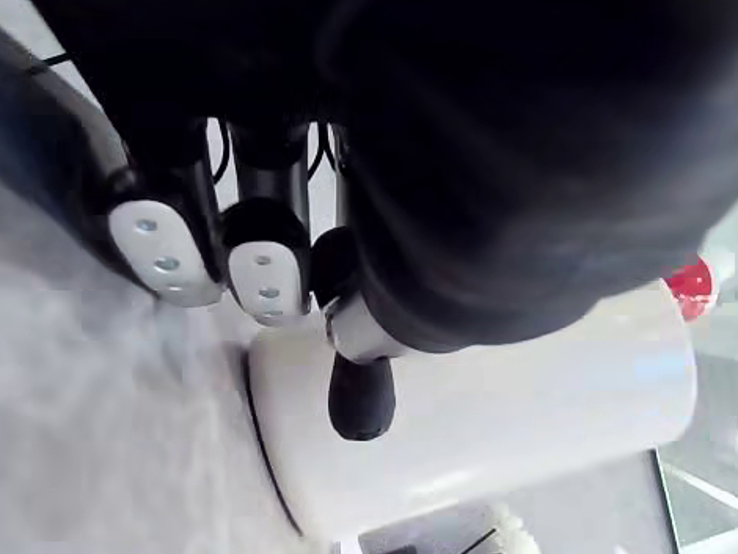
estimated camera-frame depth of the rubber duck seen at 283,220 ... not in the image
